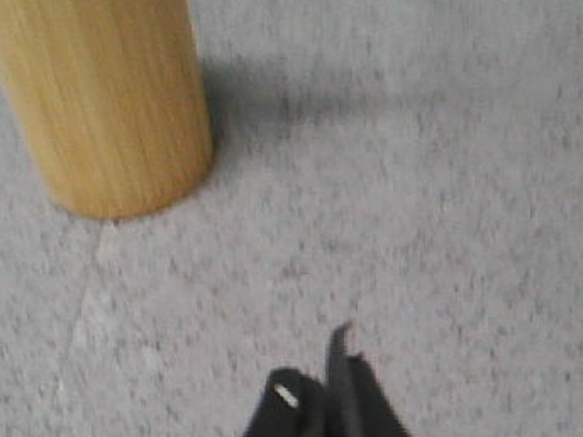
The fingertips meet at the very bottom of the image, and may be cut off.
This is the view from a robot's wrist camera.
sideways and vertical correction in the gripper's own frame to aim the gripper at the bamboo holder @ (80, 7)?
The gripper should go 82 mm to the left and 32 mm up.
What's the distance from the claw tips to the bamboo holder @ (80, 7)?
It's 214 mm.
